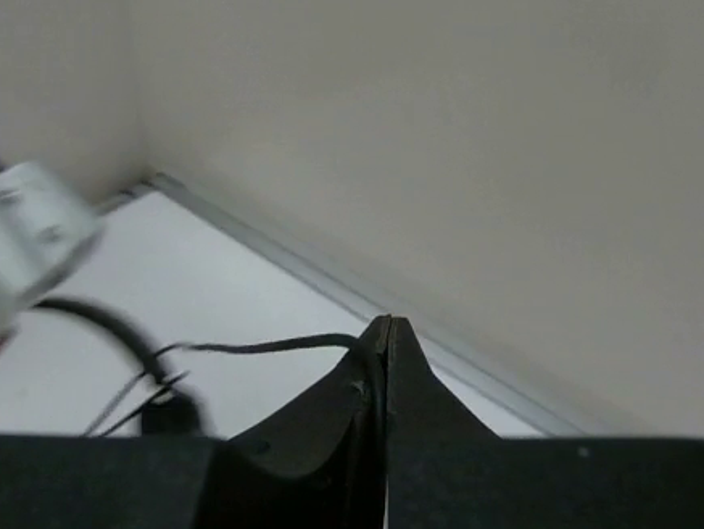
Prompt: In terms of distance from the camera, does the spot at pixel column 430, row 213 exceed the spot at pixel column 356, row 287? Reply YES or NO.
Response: NO

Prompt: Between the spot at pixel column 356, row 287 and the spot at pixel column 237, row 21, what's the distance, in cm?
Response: Approximately 30.8 centimeters

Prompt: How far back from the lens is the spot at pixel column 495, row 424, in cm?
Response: Approximately 62.3 centimeters

